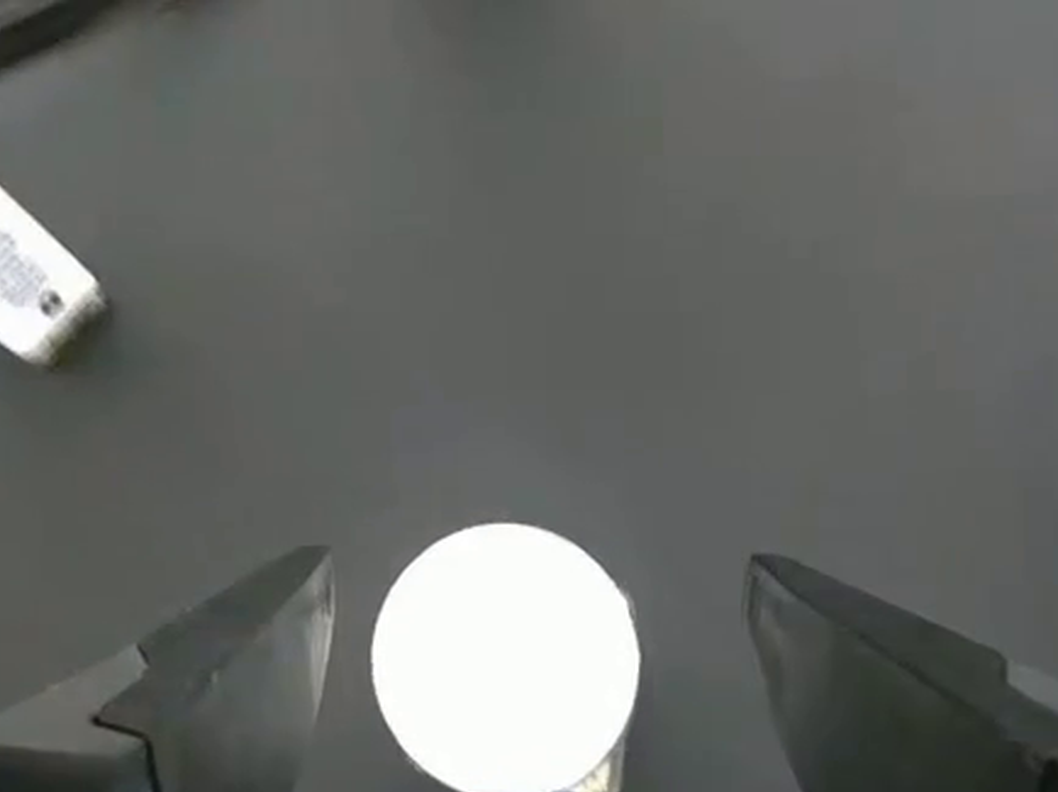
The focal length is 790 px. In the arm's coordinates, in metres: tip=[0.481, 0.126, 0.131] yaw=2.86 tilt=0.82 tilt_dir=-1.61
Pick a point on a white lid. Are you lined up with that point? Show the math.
White lid: at (503, 647)
Going straight down, the gripper lands at: (572, 617)
Gap right in the image: about -0.012 m
Gap up in the image: about -0.005 m
Image right, in the arm's axes = (cos(yaw), sin(yaw)) = (cos(2.86), sin(2.86)) = (-0.961, 0.278)
Image up, in the arm's axes = (-sin(yaw), cos(yaw)) = (-0.278, -0.961)
Move = gap right * image right + gap up * image up = -0.012 * (-0.961, 0.278) + (-0.005) * (-0.278, -0.961) = (0.013, 0.001) m
Goal = tip + move = (0.481, 0.126) + (0.013, 0.001) = (0.494, 0.127) m
Length of the move = sqrt(0.013^2 + 0.001^2) = 0.013 m
Lined up (within 0.02 m)? 0.013 < 0.02, so yes
